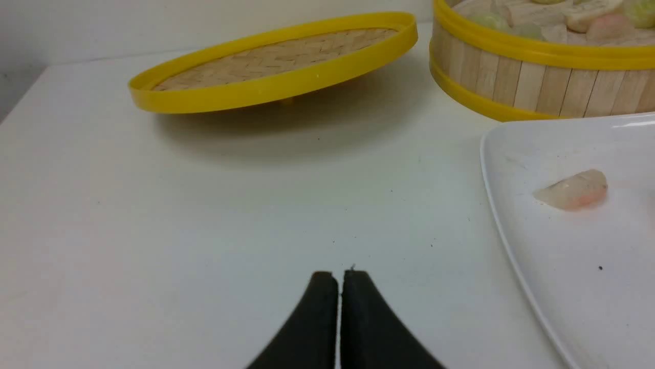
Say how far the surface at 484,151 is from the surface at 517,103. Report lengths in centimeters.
about 7.1 cm

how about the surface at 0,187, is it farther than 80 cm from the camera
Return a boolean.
false

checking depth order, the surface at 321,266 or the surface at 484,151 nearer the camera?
the surface at 321,266

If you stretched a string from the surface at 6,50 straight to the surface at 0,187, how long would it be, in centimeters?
about 25.7 cm

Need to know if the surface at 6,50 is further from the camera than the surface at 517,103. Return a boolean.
true

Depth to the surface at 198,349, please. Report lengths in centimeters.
about 25.5 cm

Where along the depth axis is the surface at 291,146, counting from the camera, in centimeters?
about 39.4 cm

